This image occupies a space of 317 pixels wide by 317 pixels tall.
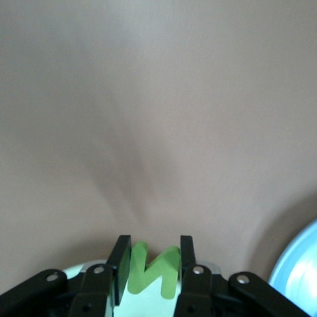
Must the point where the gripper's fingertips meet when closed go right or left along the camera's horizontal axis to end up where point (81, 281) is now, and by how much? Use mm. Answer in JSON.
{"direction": "left", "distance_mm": 33}

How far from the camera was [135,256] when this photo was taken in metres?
0.152

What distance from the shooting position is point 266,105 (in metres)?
0.217

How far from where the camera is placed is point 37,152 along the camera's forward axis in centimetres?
23.1

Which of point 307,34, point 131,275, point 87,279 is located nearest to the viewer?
point 87,279

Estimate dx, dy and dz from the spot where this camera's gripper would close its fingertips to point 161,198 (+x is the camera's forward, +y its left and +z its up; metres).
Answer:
(0.065, -0.005, 0.029)

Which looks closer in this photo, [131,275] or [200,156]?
[131,275]

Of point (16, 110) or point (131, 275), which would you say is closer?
point (131, 275)

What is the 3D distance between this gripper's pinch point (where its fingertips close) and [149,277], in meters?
0.013

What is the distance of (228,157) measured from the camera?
222 millimetres

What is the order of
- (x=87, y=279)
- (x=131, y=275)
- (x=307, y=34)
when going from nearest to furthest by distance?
(x=87, y=279)
(x=131, y=275)
(x=307, y=34)

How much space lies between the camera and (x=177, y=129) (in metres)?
0.223

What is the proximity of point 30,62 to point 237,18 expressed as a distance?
0.180m

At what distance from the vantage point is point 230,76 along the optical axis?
0.216m

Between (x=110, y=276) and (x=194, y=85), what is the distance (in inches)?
6.48

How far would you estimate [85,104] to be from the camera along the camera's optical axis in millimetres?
225

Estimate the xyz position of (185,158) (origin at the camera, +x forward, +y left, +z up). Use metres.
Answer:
(0.224, -0.024, 0.000)

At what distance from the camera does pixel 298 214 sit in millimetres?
224

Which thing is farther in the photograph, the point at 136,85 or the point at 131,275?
the point at 136,85

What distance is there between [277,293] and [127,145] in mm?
161

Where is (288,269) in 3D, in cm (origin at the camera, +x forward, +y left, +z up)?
(21.6, -11.3, -9.7)

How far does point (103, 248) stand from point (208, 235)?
97 millimetres

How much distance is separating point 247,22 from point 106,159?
16.7 centimetres

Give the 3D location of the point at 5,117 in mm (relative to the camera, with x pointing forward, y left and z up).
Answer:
(230, 134, 36)

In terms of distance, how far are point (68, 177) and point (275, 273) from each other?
201 mm

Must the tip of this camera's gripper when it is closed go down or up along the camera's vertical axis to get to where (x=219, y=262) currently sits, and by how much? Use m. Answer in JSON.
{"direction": "down", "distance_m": 0.032}

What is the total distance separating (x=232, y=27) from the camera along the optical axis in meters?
0.213
